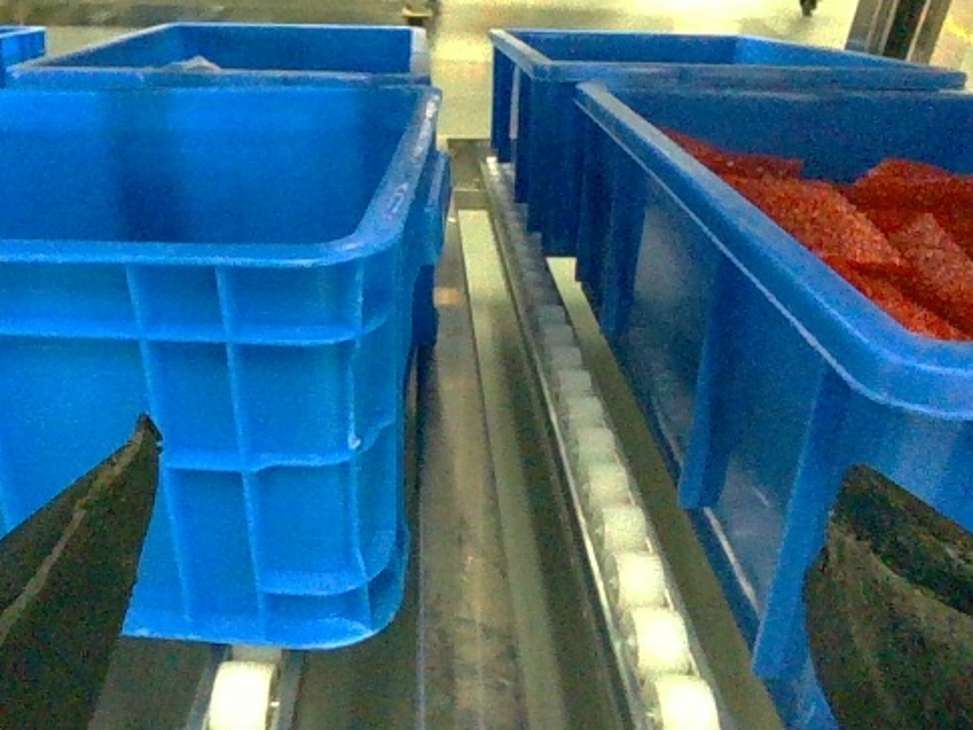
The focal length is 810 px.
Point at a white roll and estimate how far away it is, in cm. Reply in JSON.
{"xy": [682, 702], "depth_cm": 29.1}
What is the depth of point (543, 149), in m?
0.709
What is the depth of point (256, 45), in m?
1.071
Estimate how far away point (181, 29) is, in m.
1.040
